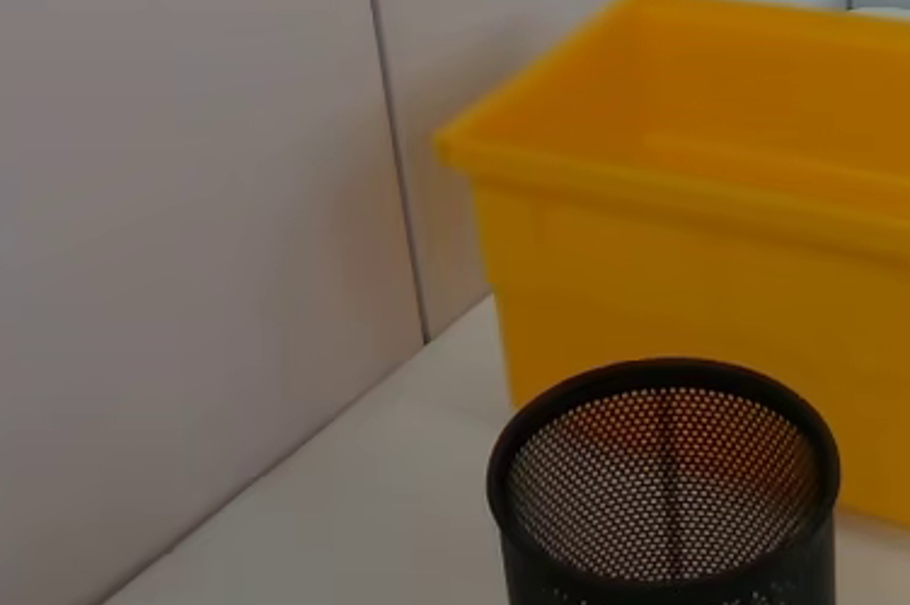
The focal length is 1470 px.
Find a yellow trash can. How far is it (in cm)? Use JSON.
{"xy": [833, 250], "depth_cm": 41.6}
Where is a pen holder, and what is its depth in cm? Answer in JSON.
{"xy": [664, 536], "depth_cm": 39.6}
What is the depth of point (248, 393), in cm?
49.4
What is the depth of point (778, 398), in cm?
36.5
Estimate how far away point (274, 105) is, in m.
0.477
